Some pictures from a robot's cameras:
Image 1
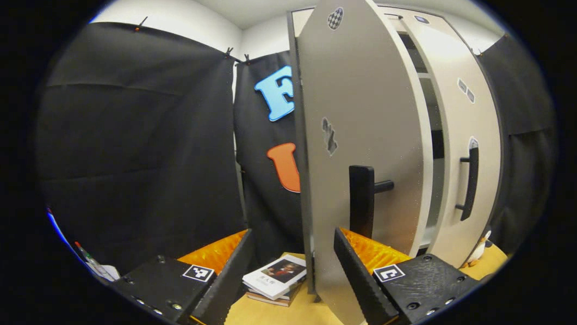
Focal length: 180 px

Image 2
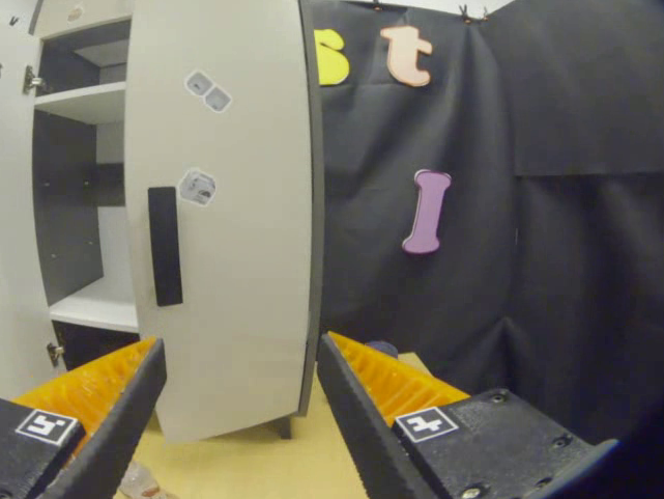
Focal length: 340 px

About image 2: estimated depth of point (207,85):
0.330 meters
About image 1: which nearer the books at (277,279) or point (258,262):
the books at (277,279)
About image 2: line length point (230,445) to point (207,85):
0.776 meters
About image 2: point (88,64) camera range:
0.460 meters
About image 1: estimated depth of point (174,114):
0.634 meters
